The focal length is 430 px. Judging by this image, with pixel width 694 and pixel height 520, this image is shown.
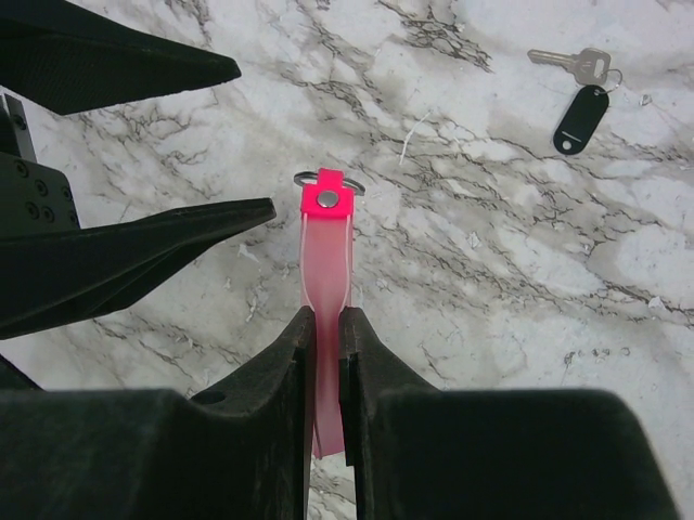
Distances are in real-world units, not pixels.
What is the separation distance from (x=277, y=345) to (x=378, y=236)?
0.638 ft

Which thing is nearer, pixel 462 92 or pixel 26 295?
pixel 26 295

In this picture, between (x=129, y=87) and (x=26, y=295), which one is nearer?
(x=26, y=295)

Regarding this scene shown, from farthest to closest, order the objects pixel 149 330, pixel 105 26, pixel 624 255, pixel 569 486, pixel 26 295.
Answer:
pixel 149 330 → pixel 624 255 → pixel 105 26 → pixel 26 295 → pixel 569 486

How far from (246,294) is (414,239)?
0.404 feet

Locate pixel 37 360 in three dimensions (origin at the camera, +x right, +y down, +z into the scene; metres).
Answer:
(-0.234, 0.074, 0.316)

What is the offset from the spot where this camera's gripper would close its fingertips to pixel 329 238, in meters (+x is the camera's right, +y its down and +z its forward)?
(0.000, -0.026, 0.002)

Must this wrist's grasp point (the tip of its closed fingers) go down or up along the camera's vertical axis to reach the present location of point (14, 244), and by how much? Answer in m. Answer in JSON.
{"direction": "up", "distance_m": 0.023}

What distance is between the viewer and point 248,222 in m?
0.159

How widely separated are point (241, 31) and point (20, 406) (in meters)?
0.330

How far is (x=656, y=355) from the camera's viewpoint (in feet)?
0.897

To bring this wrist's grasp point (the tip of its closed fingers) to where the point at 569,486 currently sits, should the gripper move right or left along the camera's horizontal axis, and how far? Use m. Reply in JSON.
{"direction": "right", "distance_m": 0.023}

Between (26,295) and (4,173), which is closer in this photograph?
(26,295)

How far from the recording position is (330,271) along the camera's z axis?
152mm

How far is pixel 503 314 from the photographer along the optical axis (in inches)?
11.16

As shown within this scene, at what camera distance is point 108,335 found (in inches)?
12.25

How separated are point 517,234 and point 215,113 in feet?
0.750

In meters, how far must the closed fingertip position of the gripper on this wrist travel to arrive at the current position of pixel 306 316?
0.020

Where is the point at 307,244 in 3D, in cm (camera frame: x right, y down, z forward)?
(-1.5, -0.6, 15.0)

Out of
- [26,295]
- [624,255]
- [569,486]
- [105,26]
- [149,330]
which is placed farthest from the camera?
[149,330]

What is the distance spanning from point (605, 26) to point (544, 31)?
0.129ft

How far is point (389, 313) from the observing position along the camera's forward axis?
291 millimetres

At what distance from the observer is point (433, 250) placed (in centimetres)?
28.9

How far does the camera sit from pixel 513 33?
0.944ft

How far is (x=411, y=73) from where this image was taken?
29.4cm

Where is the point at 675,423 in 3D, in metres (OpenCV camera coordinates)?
(0.210, 0.104, 0.271)

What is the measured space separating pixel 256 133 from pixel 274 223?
2.60 inches
